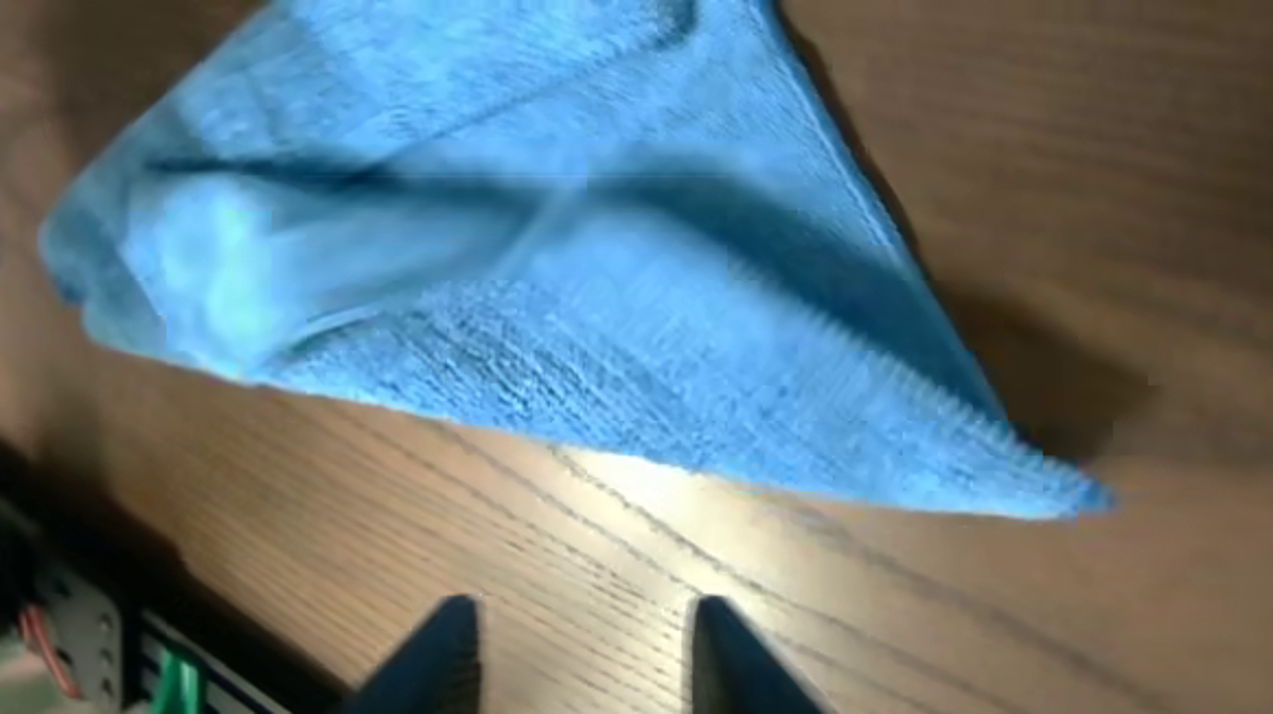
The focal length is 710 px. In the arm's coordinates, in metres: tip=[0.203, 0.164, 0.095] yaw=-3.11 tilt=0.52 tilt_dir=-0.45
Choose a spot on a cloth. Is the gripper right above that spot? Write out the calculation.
Cloth: at (502, 215)
Going straight down, the gripper lands at: (756, 460)
Gap right in the image ≈ -0.075 m
Gap up in the image ≈ 0.062 m
Image right, in the arm's axes = (cos(yaw), sin(yaw)) = (cos(-3.11), sin(-3.11)) = (-1.000, -0.032)
Image up, in the arm's axes = (-sin(yaw), cos(yaw)) = (0.032, -1.000)
Move = gap right × image right + gap up × image up = -0.075 × (-1.000, -0.032) + 0.062 × (0.032, -1.000) = (0.077, -0.060) m
New position = tip + move = (0.203, 0.164) + (0.077, -0.060) = (0.280, 0.104) m
Length of the move = √(0.077² + (-0.060)²) = 0.098 m
Lined up (within 0.02 m)? 0.098 ≥ 0.02, so no
